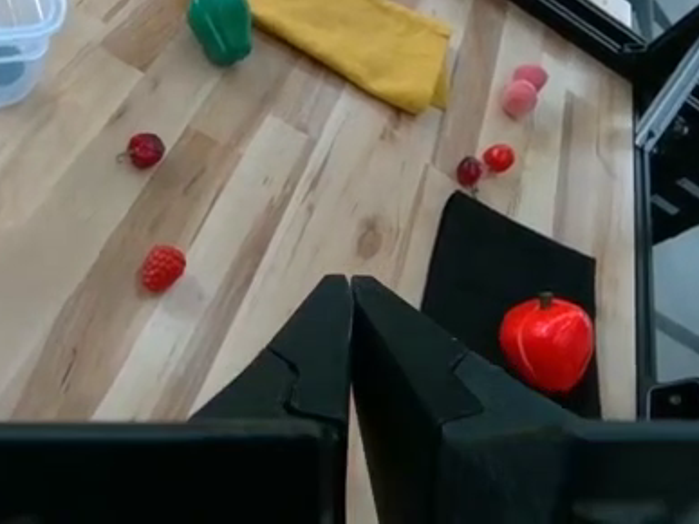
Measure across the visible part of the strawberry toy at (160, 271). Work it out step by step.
Physical span ~ 2.6 cm
Edge pixels: (152, 289), (173, 247)
Apparent span = sqrt((173 - 152)**2 + (289 - 247)**2) = 47 px
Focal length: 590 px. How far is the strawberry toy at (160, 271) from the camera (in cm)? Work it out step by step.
Depth = focal length * physical span / apparent span = 590 * 2.6 / 47 = 32.6 cm
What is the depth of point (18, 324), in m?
0.305
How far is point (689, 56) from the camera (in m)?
0.632
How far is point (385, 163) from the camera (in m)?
0.468
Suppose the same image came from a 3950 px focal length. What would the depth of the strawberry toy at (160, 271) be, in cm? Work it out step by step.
Depth = focal length * physical span / apparent span = 3950 * 2.6 / 47 = 218.5 cm
